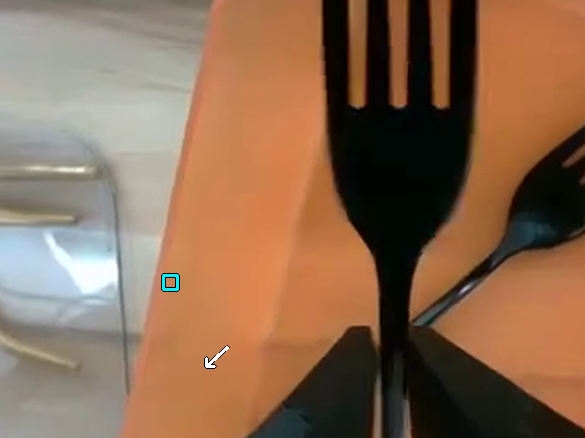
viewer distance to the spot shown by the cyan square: 210 millimeters
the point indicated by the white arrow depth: 210 millimeters
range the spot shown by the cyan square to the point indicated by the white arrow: 32 millimeters
